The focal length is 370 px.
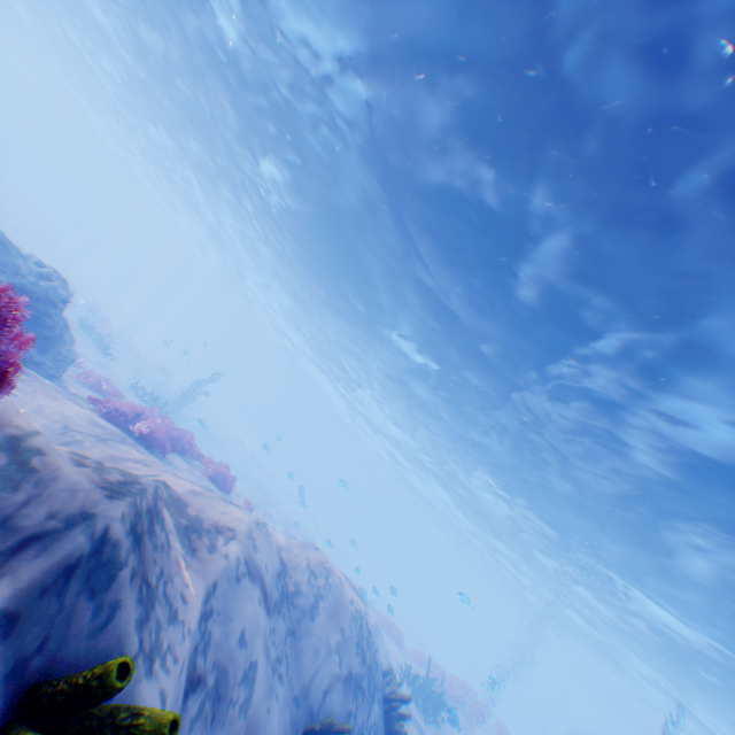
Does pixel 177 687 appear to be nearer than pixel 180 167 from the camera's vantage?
Yes

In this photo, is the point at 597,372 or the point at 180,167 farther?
the point at 180,167

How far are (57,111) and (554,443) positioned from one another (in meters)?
96.8

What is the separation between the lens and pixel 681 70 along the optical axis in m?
5.93

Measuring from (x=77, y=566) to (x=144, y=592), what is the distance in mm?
621

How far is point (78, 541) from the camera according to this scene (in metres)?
1.88

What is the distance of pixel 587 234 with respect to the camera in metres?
8.87

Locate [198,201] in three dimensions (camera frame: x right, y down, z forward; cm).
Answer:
(-1593, -1561, 3456)

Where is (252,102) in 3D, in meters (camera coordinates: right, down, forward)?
(-5.07, -11.63, 16.14)

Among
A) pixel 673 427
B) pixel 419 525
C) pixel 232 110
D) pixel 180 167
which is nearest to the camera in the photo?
pixel 673 427

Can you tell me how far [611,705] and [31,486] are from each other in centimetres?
7170

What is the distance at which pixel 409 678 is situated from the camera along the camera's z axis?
16.3m

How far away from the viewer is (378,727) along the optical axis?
7.42m

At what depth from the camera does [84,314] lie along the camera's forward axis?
25.3 metres

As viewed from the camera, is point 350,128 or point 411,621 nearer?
point 350,128

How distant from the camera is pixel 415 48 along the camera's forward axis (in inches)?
354

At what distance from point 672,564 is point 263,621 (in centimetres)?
1840

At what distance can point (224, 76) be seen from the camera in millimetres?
16391

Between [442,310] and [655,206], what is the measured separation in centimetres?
878

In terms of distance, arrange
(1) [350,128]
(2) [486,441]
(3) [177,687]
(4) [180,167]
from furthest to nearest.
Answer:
1. (4) [180,167]
2. (2) [486,441]
3. (1) [350,128]
4. (3) [177,687]

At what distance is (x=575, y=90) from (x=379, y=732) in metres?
13.3

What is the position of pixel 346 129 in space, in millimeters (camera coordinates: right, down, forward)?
(-737, -8268, 12750)

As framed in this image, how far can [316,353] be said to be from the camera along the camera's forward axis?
39844 mm
